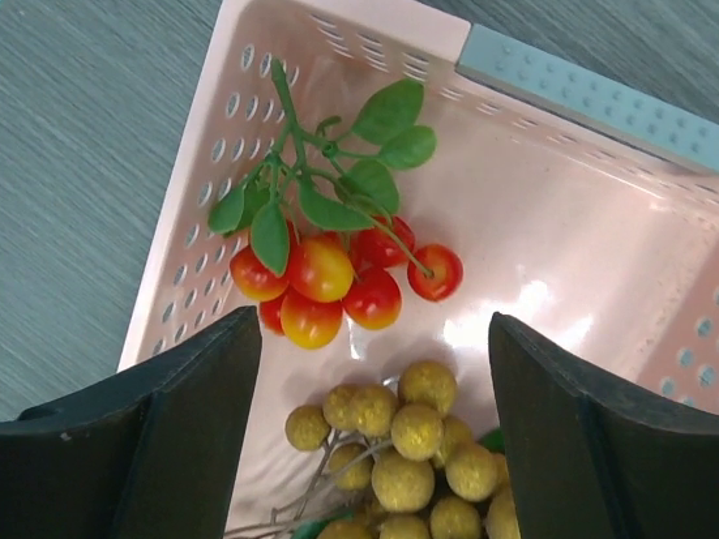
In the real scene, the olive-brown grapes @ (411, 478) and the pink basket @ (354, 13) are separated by 17 cm, point to point.
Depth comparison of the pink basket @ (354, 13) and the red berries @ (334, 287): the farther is the red berries.
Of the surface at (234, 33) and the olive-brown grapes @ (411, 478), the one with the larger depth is the olive-brown grapes @ (411, 478).
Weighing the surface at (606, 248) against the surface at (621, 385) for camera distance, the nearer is the surface at (621, 385).
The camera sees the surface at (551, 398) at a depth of 9 cm.
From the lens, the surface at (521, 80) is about 13 cm away.
